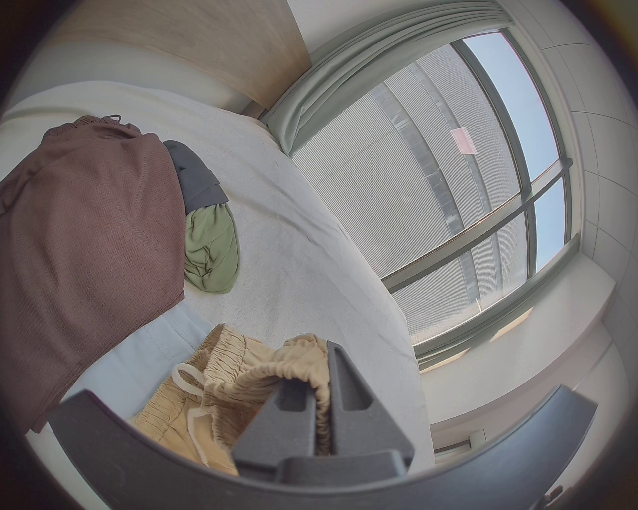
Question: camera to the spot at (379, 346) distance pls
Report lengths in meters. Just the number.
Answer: 0.603

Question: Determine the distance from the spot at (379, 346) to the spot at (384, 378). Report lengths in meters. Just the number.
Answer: 0.131

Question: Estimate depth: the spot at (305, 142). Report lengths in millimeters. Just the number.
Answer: 953

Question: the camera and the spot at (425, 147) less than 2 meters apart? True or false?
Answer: true

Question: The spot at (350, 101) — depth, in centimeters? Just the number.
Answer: 76.8

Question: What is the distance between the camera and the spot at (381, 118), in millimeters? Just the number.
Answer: 909

